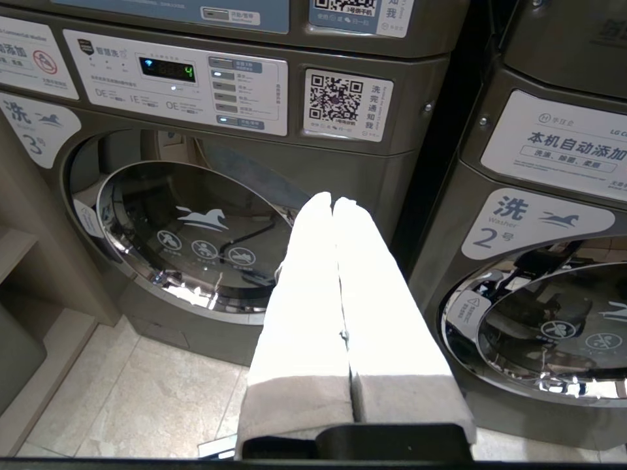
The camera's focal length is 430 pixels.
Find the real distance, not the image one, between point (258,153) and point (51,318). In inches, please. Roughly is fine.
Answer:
42 in
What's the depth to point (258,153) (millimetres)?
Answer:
587 mm
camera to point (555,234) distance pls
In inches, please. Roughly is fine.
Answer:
23 in
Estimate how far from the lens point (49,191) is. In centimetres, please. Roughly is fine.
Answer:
78 cm
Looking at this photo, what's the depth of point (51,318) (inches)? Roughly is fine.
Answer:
50 in
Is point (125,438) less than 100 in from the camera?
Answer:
yep
